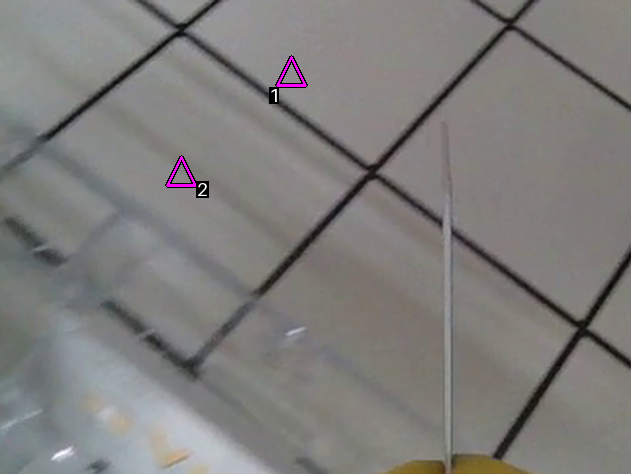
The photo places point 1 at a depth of 32 centimeters.
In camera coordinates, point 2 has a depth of 30 centimeters.
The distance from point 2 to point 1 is 6 centimeters.
